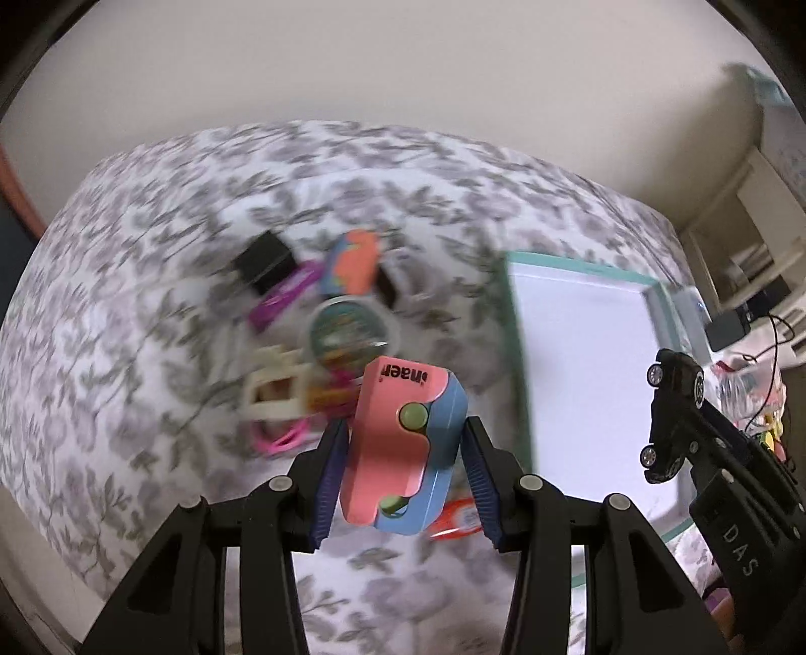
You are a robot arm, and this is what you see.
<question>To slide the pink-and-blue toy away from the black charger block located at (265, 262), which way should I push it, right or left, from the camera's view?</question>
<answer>right</answer>
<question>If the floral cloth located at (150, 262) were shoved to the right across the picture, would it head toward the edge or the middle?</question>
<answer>the middle</answer>
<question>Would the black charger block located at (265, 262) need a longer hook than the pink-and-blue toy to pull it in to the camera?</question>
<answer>yes</answer>
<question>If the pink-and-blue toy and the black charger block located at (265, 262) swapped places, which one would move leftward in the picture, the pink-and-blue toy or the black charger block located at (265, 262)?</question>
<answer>the pink-and-blue toy</answer>
